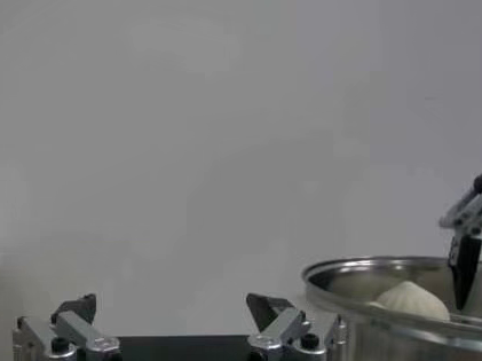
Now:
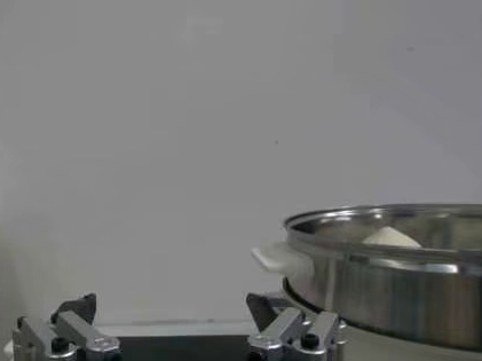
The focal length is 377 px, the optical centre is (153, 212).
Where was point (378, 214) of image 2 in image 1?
[398, 266]
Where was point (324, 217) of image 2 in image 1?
[343, 266]
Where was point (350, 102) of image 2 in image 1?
[367, 146]
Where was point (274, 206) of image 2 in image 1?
[287, 248]
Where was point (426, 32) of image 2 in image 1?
[444, 80]
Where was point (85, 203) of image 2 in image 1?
[95, 236]
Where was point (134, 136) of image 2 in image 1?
[148, 172]
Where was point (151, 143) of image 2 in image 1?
[165, 179]
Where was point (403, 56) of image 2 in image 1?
[421, 103]
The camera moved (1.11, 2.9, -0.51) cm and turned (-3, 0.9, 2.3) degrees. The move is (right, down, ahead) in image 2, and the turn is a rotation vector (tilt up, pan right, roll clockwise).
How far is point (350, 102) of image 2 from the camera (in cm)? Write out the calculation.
In image 1: (367, 146)
Lens distortion: small
Without the rotation = (367, 146) rotated by (3, -0.9, -2.3) degrees = (358, 118)
Shift in y = 118 - 102 = 16 px
Pixels from centre = 118 - 212 = -94 px
Depth = (focal length · move down - pixels from centre · move ahead) / shift = (377 · 2.9 - (-94) · (-0.51)) / 16 = (1093.3 - 47.94) / 16 = 1045.36 / 16 = 65.3 cm
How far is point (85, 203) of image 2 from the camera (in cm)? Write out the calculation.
In image 1: (95, 236)
Lens distortion: small
Without the rotation = (95, 236) rotated by (3, -0.9, -2.3) degrees = (90, 219)
Shift in y = 219 - 203 = 16 px
Pixels from centre = 219 - 212 = 7 px
Depth = (focal length · move down - pixels from centre · move ahead) / shift = (377 · 2.9 - 7 · (-0.51)) / 16 = (1093.3 - (-3.57)) / 16 = 1096.87 / 16 = 68.6 cm
